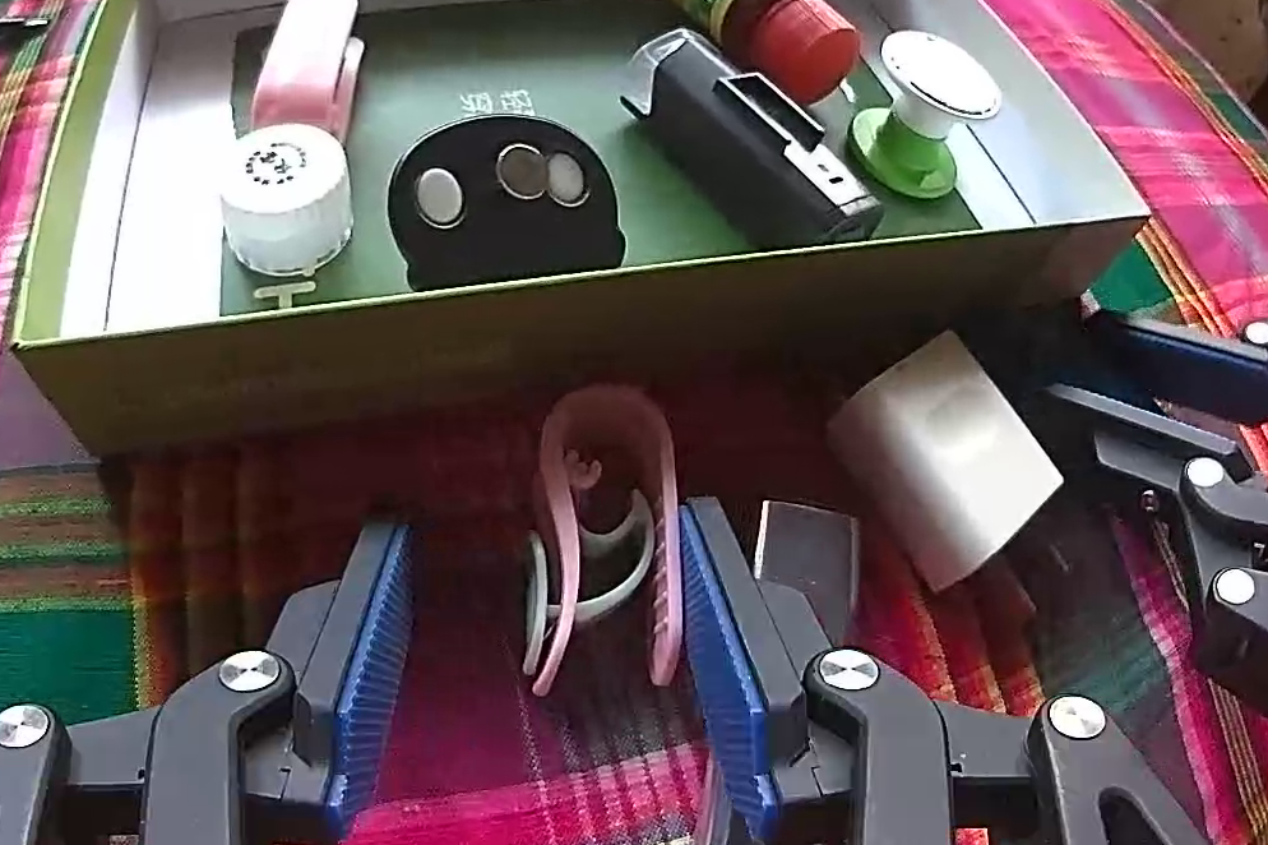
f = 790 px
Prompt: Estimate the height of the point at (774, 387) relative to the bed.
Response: 0.0 in

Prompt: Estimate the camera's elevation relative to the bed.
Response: 5.0 in

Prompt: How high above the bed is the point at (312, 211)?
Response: 0.8 in

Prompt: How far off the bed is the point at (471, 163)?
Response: 1.0 in

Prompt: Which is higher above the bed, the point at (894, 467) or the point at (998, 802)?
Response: the point at (998, 802)

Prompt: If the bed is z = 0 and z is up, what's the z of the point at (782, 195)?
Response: 0.7 in

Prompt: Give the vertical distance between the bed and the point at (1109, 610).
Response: 0.0 in

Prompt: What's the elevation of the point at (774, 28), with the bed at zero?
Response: 1.0 in

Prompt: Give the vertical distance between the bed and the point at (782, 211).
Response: 0.6 in

